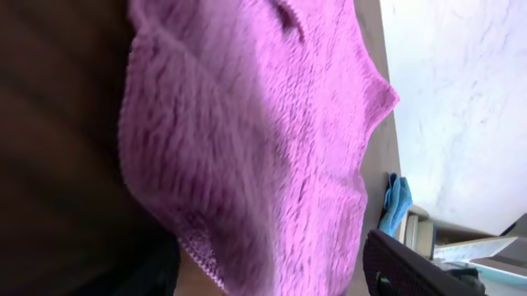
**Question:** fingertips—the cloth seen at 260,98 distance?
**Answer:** approx. 2.5 inches

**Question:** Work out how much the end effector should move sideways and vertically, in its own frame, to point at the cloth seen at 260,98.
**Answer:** 0.1 inches to the left / 1.5 inches up

